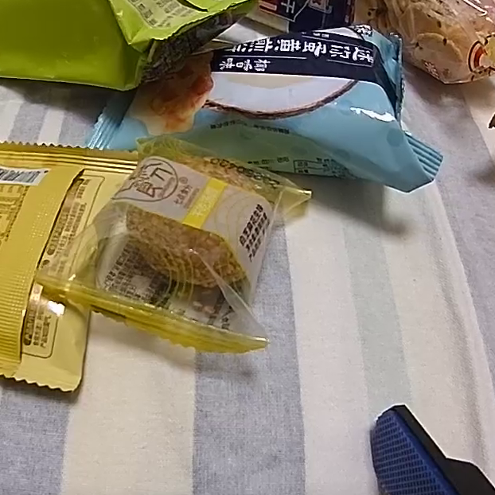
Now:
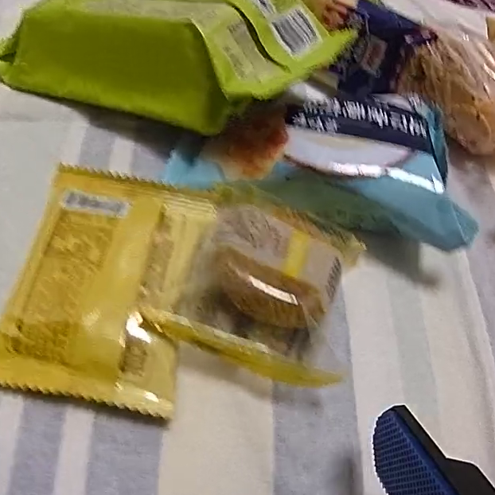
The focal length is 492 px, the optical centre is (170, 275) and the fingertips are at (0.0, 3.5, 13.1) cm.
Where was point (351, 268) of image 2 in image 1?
[296, 218]
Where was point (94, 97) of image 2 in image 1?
[22, 71]
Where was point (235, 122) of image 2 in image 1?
[152, 73]
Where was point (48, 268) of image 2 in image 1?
out of view
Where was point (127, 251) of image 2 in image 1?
[35, 219]
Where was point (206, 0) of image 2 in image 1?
out of view
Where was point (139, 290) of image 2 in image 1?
[44, 258]
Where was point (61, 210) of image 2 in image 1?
out of view
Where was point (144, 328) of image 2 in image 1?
[48, 297]
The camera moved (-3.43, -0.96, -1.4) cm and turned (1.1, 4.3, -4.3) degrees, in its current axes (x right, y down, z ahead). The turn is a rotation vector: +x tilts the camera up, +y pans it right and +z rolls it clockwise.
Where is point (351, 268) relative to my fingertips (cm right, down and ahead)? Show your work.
In image 1: (296, 218)
Lens distortion: small
Without the rotation = (296, 218) rotated by (-1.1, -4.3, 4.3) degrees = (261, 236)
Parallax in x = 261 − 351 = -90 px
Pixels from centre = 261 − 170 = 91 px
Depth = (focal length × move right − pixels from centre × move ahead) ÷ parallax = (492 × (-3.43) − 91 × (-1.4)) ÷ (-90) = (-1687.56 − (-127.4)) ÷ (-90) = -1560.16 ÷ (-90) = 17.3 cm
Right of the camera ≈ 6.7 cm
Down from the camera ≈ -0.3 cm
From the fingertips = (right, down, depth) − fingertips = (6.7, -0.3, 17.3) − (0.0, 3.5, 13.1) = (6.7, -3.8, 4.2) cm
Would the fingertips close on that exact spot? no
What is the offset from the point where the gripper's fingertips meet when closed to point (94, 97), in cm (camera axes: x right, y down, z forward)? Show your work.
In image 1: (22, 71)
Lens distortion: too large to triangulate
Depth ≈ 19.0 cm
Right of the camera ≈ -3.1 cm
Down from the camera ≈ -7.3 cm
From the fingertips = (right, down, depth) − fingertips = (-3.1, -7.3, 19.0) − (0.0, 3.5, 13.1) = (-3.1, -10.8, 5.9) cm
Would the fingertips close on that exact spot? no
